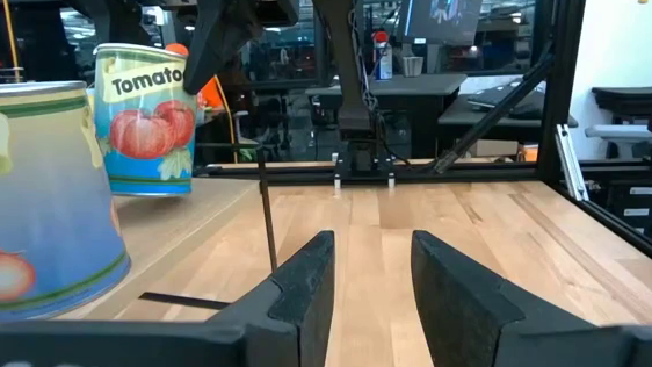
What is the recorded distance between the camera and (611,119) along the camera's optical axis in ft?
9.000

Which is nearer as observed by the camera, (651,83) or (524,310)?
(524,310)

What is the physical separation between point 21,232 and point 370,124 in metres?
0.599

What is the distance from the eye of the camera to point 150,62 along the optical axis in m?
0.247

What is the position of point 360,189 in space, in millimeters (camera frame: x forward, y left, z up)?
(739, -68, -12)

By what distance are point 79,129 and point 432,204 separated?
0.566 meters

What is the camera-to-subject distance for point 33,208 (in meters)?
0.157

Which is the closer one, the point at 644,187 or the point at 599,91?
the point at 644,187

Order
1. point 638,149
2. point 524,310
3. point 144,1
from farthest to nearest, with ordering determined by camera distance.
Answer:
point 638,149, point 144,1, point 524,310

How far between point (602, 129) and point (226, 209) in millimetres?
1432

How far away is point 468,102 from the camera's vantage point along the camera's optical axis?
3.885ft

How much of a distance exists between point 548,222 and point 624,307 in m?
0.201

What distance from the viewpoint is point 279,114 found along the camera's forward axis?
3.219m

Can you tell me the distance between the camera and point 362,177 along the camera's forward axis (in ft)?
2.462

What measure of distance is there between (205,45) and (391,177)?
53.4cm

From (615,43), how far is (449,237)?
2950mm

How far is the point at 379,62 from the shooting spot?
4.452ft

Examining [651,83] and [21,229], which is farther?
[651,83]

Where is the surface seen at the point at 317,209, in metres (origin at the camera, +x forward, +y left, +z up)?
(0.653, 0.015, -0.045)

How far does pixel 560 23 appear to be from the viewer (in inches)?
24.38

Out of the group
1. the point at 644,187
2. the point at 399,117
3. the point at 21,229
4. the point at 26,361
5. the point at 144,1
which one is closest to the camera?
the point at 26,361

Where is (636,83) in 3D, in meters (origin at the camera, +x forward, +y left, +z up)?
(2.624, -2.249, 0.727)

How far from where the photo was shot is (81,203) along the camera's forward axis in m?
0.171
